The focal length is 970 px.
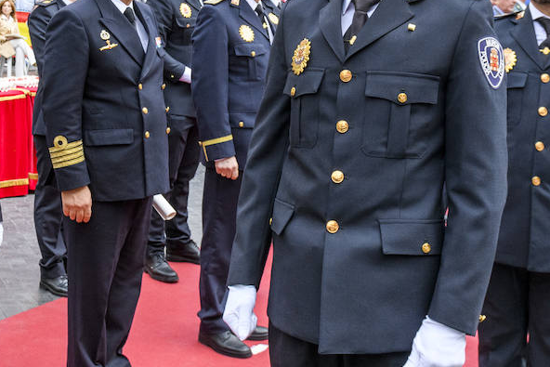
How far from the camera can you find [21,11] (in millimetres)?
16892

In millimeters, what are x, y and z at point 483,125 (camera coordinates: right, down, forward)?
(581, -163, 2750)

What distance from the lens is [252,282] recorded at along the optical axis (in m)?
3.05

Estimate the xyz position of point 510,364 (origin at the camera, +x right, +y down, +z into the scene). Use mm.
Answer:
(967, 742, 4161)

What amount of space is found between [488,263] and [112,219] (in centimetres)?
237

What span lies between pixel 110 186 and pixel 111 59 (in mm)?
618

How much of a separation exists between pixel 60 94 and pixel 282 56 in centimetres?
186

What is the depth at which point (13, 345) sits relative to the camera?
5.55m

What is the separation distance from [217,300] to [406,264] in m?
3.07

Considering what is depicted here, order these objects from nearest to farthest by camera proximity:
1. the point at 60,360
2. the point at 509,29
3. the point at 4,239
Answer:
1. the point at 509,29
2. the point at 60,360
3. the point at 4,239

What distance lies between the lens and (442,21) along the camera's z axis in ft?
9.17

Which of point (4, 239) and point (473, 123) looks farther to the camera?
point (4, 239)

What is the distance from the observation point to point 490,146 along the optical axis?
276cm

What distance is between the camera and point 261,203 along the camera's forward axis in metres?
3.08

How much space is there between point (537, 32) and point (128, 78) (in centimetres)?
193

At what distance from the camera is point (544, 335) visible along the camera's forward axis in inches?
162

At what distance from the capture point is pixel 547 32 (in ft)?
13.8

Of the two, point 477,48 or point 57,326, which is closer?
point 477,48

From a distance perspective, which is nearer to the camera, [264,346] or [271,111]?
[271,111]

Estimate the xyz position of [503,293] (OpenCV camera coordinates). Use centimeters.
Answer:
(95, 45, 419)

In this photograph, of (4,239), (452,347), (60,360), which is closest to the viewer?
(452,347)

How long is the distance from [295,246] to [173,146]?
14.6 ft

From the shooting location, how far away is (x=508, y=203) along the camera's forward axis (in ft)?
13.5
